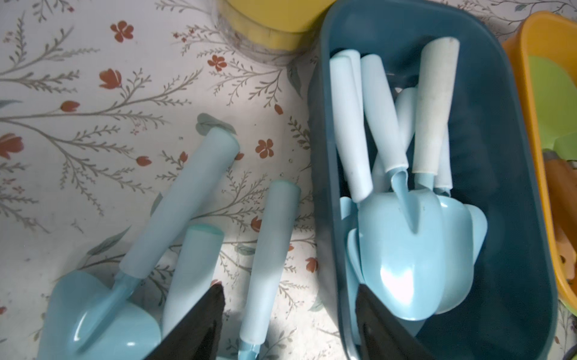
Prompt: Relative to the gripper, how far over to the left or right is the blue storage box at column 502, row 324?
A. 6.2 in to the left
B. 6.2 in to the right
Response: B

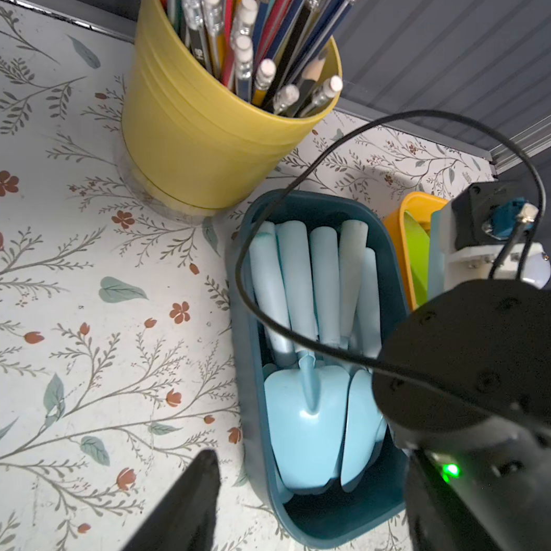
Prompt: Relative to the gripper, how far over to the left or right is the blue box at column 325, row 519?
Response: 0.5 in to the right

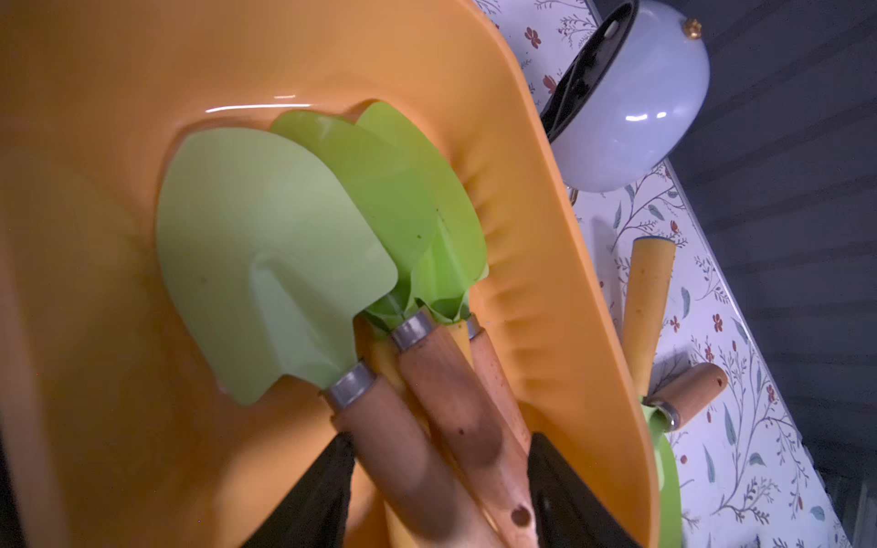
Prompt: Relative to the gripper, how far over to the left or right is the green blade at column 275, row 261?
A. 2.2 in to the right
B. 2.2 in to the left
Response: B

